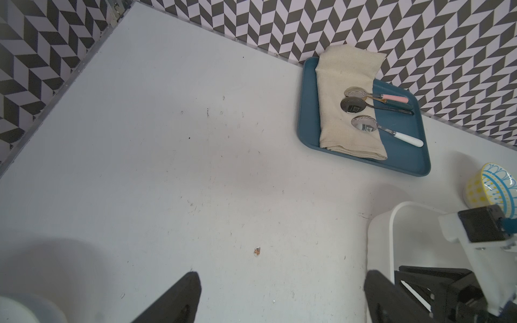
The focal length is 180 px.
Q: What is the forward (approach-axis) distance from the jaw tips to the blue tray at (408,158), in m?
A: 0.308 meters
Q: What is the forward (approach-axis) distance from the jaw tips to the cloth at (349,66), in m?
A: 0.397 meters
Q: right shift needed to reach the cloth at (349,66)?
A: yep
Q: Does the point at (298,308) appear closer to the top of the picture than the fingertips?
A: nope
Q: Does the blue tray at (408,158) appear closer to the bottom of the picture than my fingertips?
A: nope
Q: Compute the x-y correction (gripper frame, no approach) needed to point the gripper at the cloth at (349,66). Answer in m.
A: right 0.185 meters; up 0.093 meters
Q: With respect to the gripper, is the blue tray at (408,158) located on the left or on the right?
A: right
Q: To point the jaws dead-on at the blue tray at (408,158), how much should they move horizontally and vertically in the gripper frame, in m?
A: right 0.318 meters; down 0.079 meters
